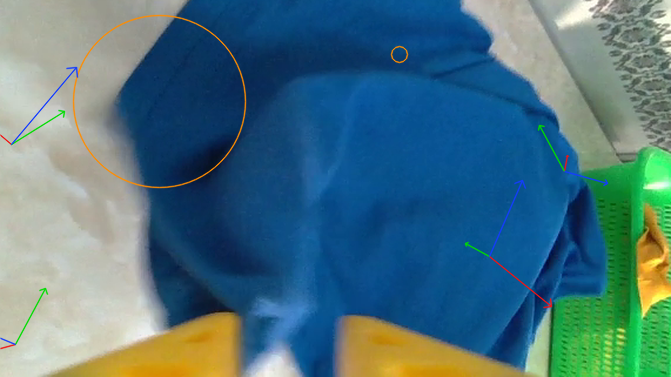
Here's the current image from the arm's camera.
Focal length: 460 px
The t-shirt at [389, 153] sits 0.213 meters from the gripper's fingertips.
